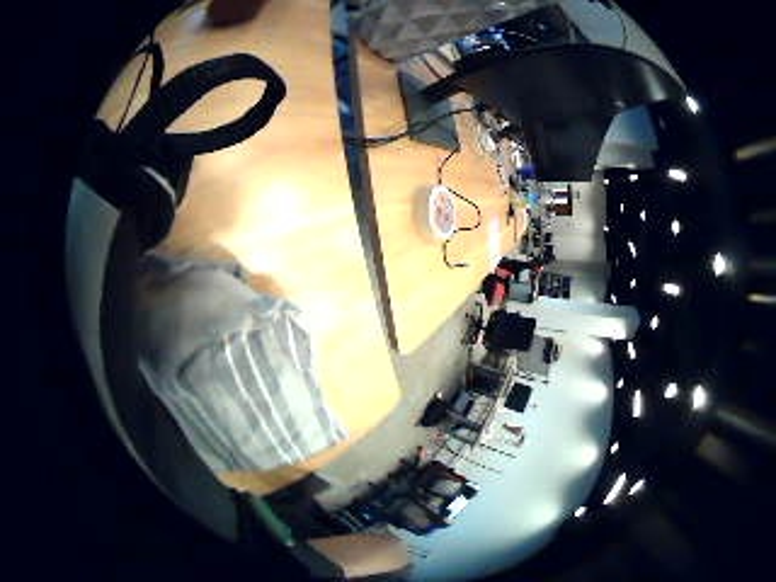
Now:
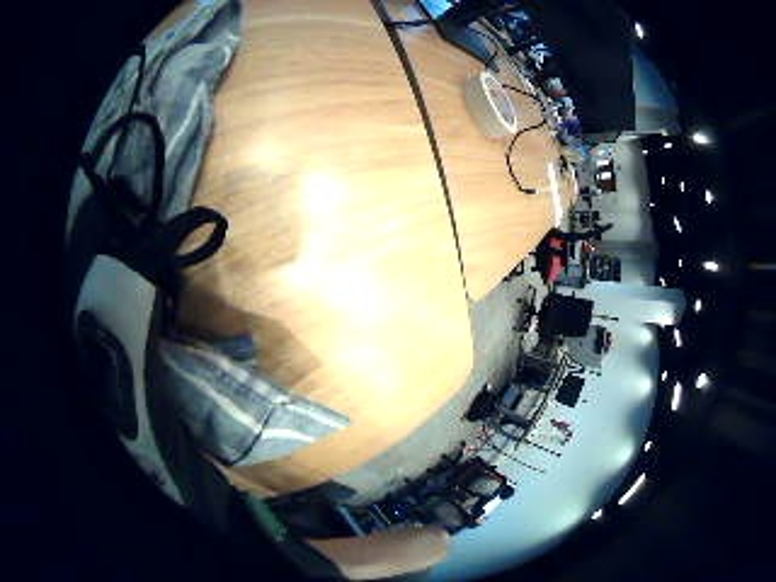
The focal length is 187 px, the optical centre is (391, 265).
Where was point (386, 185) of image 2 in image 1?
[353, 271]
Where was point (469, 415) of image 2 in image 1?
[422, 421]
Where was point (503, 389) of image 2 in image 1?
[454, 396]
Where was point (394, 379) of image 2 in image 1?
[351, 346]
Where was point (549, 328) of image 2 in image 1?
[495, 342]
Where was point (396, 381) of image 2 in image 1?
[352, 347]
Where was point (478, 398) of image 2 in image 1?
[431, 405]
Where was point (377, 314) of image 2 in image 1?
[346, 318]
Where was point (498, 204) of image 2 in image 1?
[422, 258]
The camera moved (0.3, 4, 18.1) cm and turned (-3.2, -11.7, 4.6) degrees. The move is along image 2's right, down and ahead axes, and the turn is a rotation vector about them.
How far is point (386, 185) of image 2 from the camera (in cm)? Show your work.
Same point in image 1: (353, 271)
Lens distortion: small
Without the rotation = (353, 271) rotated by (3.2, 11.7, -4.6) degrees = (392, 262)
Parallax in y = 262 - 185 = 77 px
Pixels from centre = 262 - 265 = -3 px
Depth = (focal length · move down - pixels from centre · move ahead) / parallax = (187 · 4 - (-3) · 18.1) / 77 = (748 - (-54.3)) / 77 = 802.3 / 77 = 10.4 cm
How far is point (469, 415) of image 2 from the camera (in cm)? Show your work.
Same point in image 1: (422, 421)
Lens distortion: too large to triangulate
Estimated depth ≈ 163.7 cm
